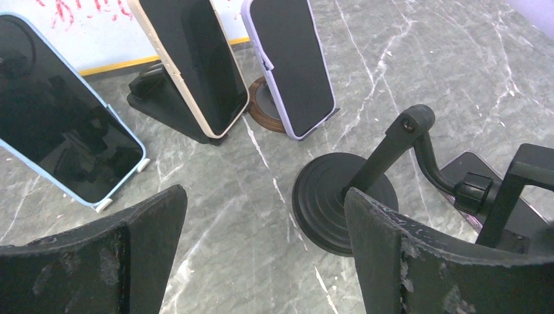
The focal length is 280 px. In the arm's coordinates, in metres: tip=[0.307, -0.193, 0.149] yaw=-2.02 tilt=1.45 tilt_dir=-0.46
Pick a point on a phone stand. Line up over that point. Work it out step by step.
Phone stand: pixel (264, 114)
Going straight down, the gripper lands at: (252, 255)
Error right in the picture ≈ 0.005 m
Error up in the picture ≈ 0.160 m
Picture right, in the arm's axes = (cos(yaw), sin(yaw)) = (cos(-2.02), sin(-2.02)) = (-0.434, -0.901)
Picture up, in the arm's axes = (-sin(yaw), cos(yaw)) = (0.901, -0.434)
Move = error right × picture right + error up × picture up = 0.005 × (-0.434, -0.901) + 0.160 × (0.901, -0.434) = (0.142, -0.074) m
Target = tip + move = (0.307, -0.193) + (0.142, -0.074) = (0.449, -0.267) m
Distance to move = √(0.142² + (-0.074)²) = 0.160 m
Lined up already (within 0.02 m)? 0.160 ≥ 0.02, so no
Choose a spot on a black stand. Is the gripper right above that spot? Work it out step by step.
Black stand: pixel (155, 97)
Going straight down, the gripper lands at: (252, 255)
Error right in the picture ≈ -0.122 m
Error up in the picture ≈ 0.166 m
Picture right, in the arm's axes = (cos(yaw), sin(yaw)) = (cos(-2.02), sin(-2.02)) = (-0.434, -0.901)
Picture up, in the arm's axes = (-sin(yaw), cos(yaw)) = (0.901, -0.434)
Move = error right × picture right + error up × picture up = -0.122 × (-0.434, -0.901) + 0.166 × (0.901, -0.434) = (0.203, 0.038) m
Target = tip + move = (0.307, -0.193) + (0.203, 0.038) = (0.510, -0.155) m
Distance to move = √(0.203² + 0.038²) = 0.207 m
Lined up (within 0.02 m)? 0.207 ≥ 0.02, so no
